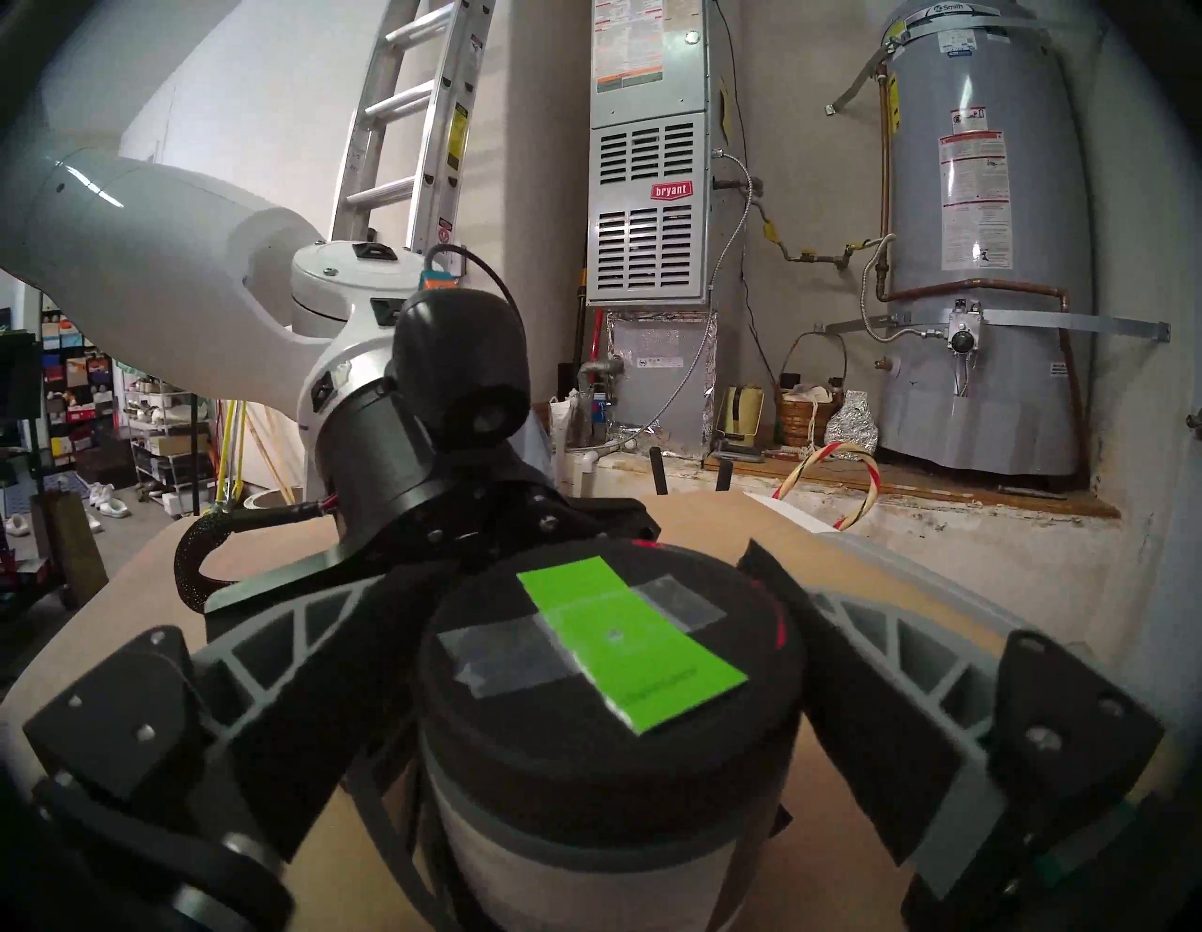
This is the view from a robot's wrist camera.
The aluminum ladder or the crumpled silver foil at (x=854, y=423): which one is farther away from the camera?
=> crumpled silver foil
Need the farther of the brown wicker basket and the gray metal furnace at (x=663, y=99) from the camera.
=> brown wicker basket
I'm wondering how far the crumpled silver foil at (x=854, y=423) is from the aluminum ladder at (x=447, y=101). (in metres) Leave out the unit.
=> 1.513
